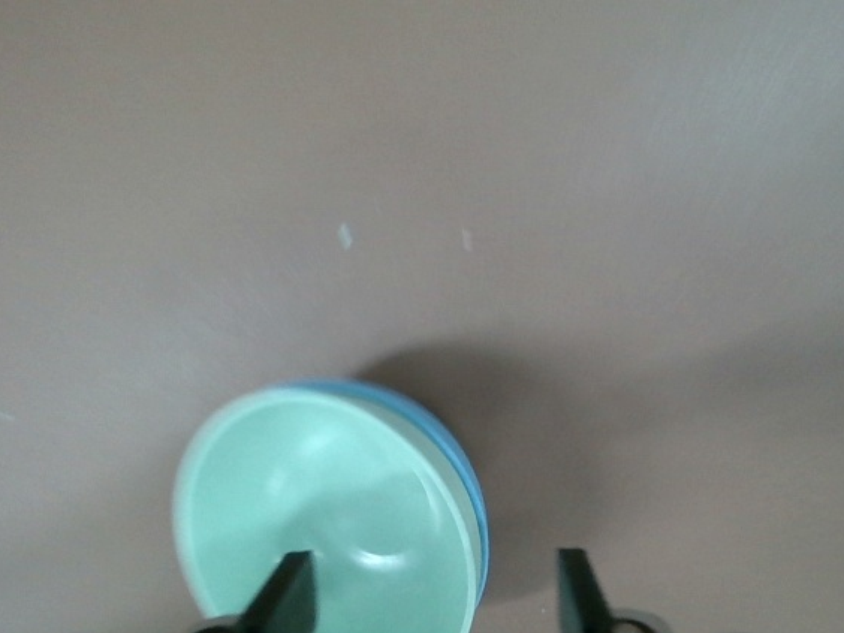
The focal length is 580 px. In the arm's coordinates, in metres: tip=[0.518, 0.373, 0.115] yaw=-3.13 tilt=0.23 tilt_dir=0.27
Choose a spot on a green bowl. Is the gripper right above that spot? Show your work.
Green bowl: pixel (295, 470)
Where the gripper would land: (464, 516)
Offset right in the image ≈ -0.076 m
Offset up in the image ≈ 0.003 m
Image right, in the arm's axes = (cos(yaw), sin(yaw)) = (cos(-3.13), sin(-3.13)) = (-1.000, -0.012)
Image up, in the arm's axes = (-sin(yaw), cos(yaw)) = (0.012, -1.000)
Move = offset right × image right + offset up × image up = -0.076 × (-1.000, -0.012) + 0.003 × (0.012, -1.000) = (0.076, -0.002) m
Target = tip + move = (0.518, 0.373) + (0.076, -0.002) = (0.594, 0.371) m
Distance to move = √(0.076² + (-0.002)²) = 0.076 m
Lined up (within 0.02 m)? 0.076 ≥ 0.02, so no
